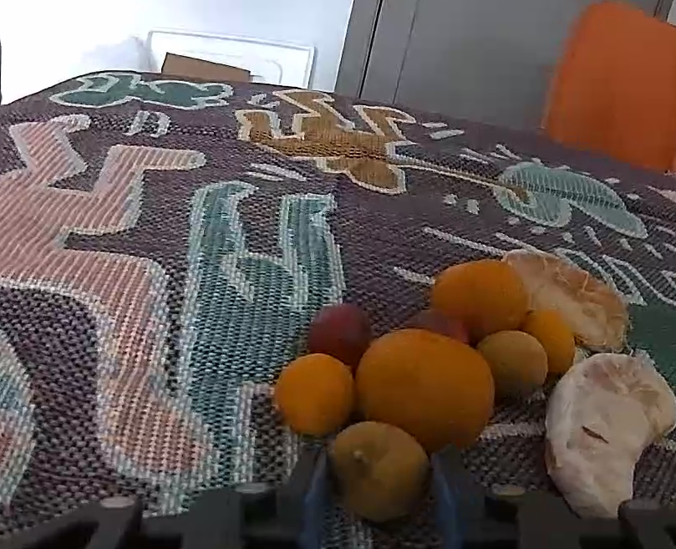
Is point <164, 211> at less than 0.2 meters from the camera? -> nope
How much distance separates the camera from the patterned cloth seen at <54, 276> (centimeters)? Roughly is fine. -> 22 centimeters
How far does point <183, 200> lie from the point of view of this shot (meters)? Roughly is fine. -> 0.29 meters
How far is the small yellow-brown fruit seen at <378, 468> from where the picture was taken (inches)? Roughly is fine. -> 6 inches
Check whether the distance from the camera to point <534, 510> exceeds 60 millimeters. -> yep
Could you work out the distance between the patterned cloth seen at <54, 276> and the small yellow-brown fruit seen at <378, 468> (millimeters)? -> 148 millimeters
